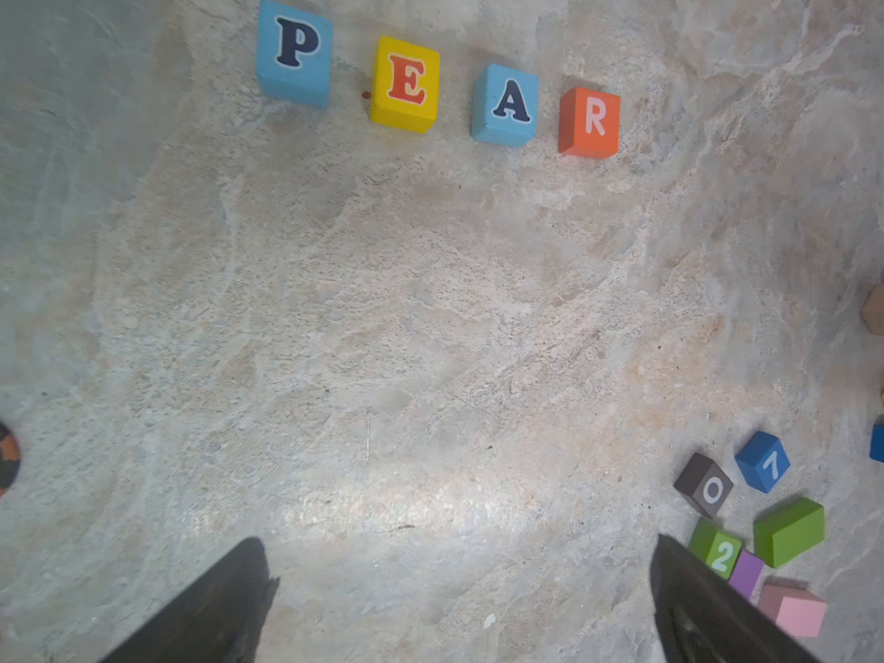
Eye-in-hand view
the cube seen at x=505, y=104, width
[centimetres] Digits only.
3
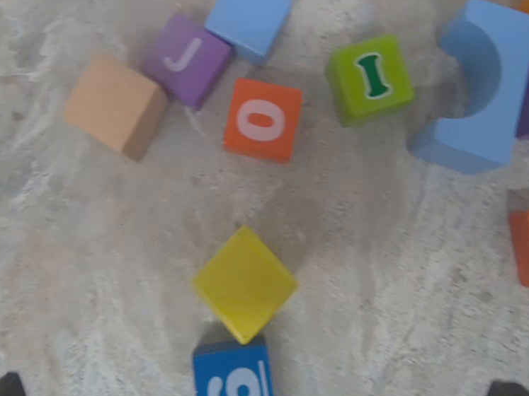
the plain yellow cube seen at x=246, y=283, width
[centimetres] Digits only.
3
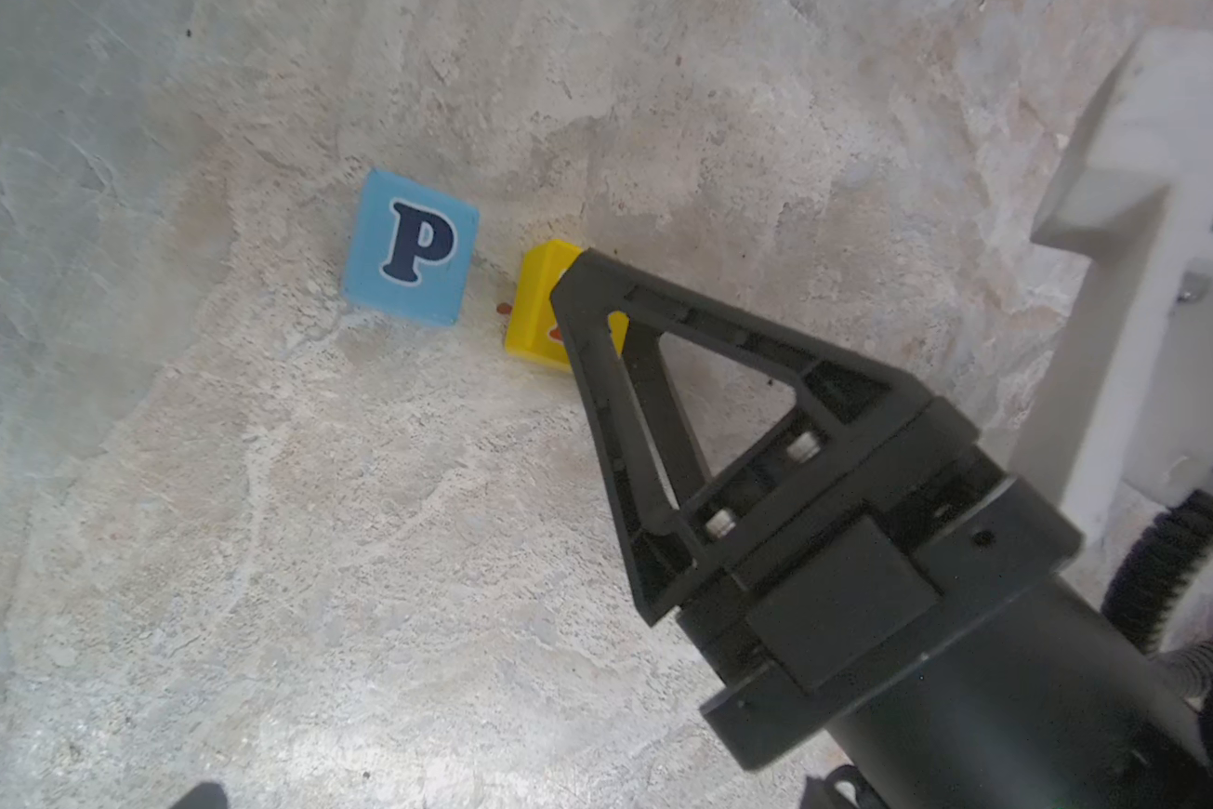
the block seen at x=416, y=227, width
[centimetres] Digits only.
3
